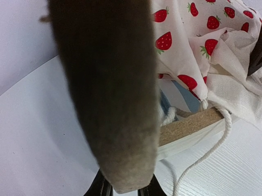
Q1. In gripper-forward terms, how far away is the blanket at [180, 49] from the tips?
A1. Approximately 45 millimeters.

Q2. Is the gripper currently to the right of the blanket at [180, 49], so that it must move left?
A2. No.

